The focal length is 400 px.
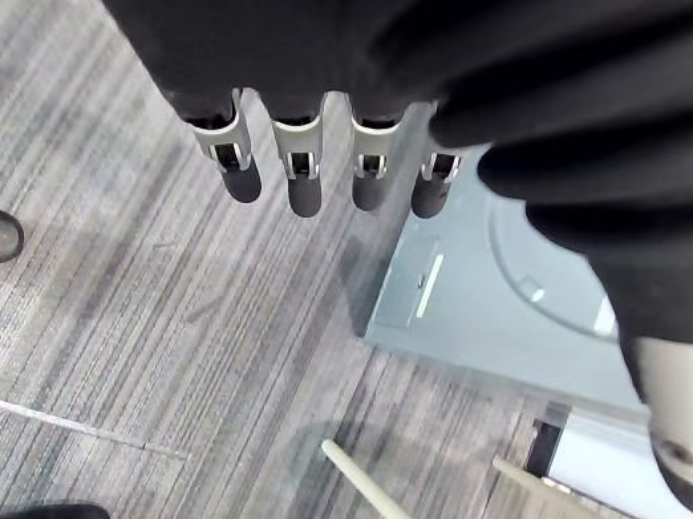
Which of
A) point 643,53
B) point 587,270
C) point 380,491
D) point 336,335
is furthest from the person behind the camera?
point 336,335

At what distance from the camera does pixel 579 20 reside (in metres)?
0.054

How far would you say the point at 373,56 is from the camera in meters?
0.064

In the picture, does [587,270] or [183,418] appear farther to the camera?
[183,418]

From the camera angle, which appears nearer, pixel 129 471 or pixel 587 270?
pixel 587 270

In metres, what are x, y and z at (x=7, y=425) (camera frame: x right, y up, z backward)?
(-0.403, -0.199, -0.496)

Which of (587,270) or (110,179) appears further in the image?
(110,179)

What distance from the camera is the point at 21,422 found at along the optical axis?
0.501 metres

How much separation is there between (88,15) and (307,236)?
38.6 centimetres

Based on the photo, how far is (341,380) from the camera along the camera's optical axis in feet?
2.166

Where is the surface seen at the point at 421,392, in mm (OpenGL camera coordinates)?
(139, -248, -723)

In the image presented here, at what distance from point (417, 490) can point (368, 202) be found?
72.1 centimetres

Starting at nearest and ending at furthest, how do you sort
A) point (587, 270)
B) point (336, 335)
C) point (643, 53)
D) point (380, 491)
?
point (643, 53), point (587, 270), point (380, 491), point (336, 335)

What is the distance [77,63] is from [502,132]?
0.620m

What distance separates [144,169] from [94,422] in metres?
0.333

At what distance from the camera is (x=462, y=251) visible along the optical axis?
0.525m

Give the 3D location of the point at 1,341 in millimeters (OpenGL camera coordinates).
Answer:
(-405, -98, -497)

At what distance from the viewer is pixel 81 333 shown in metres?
0.527

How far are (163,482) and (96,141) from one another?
460 millimetres

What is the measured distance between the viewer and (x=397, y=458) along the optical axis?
0.705 meters

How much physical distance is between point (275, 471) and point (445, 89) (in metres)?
0.668

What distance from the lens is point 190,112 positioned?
109mm

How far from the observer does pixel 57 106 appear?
0.521 m
